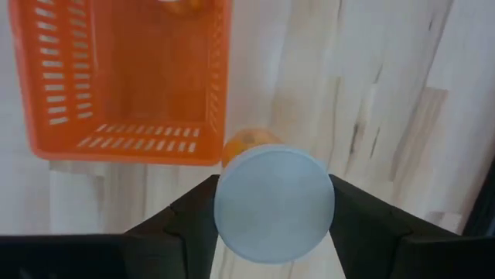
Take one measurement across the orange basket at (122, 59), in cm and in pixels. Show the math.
Real size ~ 11.3 cm
Opposite edges: (21, 82), (226, 82)
Apparent size = 226 - 21 = 205 px
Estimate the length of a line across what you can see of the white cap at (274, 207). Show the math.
Real size ~ 4.4 cm
Opposite edges: (274, 145), (274, 263)
Apparent size = 263 - 145 = 118 px
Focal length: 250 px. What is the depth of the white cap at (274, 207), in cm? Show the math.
Depth = focal length * real size / apparent size = 250 * 4.4 / 118 = 9.3 cm
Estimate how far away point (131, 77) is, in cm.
19.3
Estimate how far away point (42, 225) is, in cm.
21.8
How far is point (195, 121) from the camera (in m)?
0.20
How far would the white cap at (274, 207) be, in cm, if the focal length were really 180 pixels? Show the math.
Depth = focal length * real size / apparent size = 180 * 4.4 / 118 = 6.7 cm
